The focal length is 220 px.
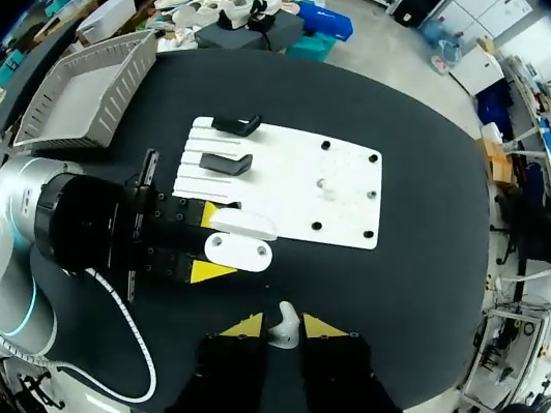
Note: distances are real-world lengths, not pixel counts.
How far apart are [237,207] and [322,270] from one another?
0.476ft

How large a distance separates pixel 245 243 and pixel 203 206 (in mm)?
43

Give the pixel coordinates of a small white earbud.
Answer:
(283,335)

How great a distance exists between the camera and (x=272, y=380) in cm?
25.2

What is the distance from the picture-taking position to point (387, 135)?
1.120 feet

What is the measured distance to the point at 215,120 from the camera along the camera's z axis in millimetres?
275

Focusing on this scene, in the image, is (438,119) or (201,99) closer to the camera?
(201,99)

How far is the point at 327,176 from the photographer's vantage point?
0.304 meters

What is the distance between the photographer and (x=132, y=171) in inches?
11.23

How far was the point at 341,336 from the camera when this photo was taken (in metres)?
0.076

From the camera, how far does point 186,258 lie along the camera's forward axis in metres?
0.155

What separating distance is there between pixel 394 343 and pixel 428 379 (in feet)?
0.612

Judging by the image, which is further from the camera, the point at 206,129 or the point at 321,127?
the point at 321,127

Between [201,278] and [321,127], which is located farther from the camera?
[321,127]

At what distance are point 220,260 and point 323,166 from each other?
213 mm

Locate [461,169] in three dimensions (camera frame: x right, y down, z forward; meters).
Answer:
(0.417, -0.102, 0.359)

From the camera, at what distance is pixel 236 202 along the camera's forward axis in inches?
9.82

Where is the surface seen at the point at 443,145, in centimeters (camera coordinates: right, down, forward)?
(36.2, -14.8, 36.2)
